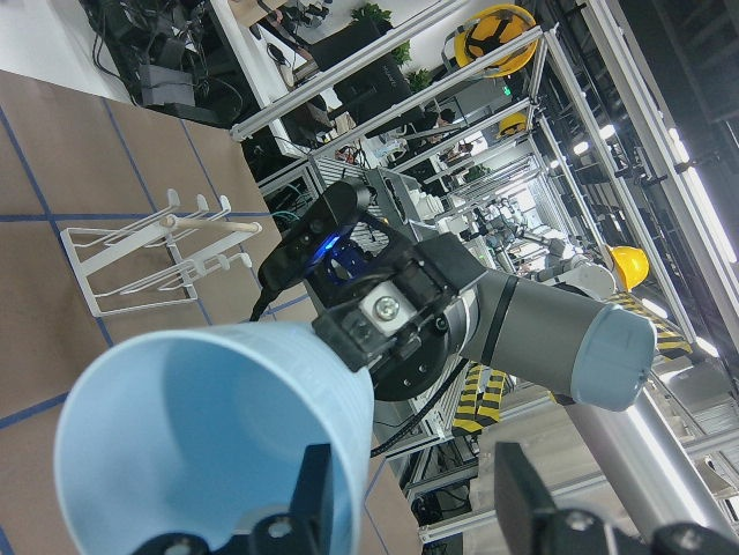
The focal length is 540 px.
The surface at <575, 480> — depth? About 147.5 cm from the camera.
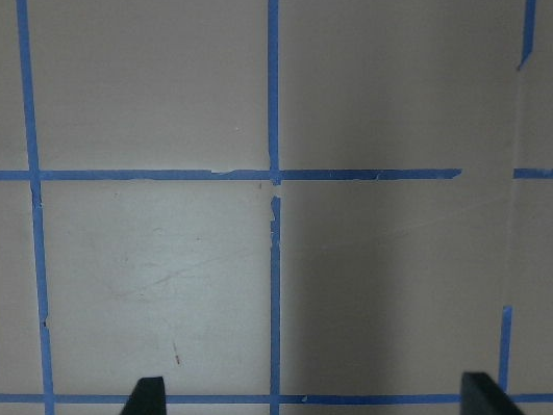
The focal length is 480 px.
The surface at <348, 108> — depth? About 47.3 cm from the camera.
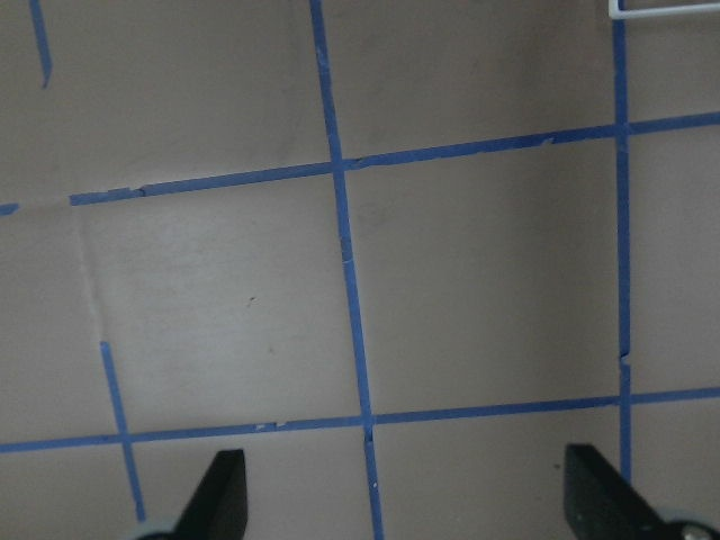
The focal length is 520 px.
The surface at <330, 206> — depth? About 46.4 cm from the camera.
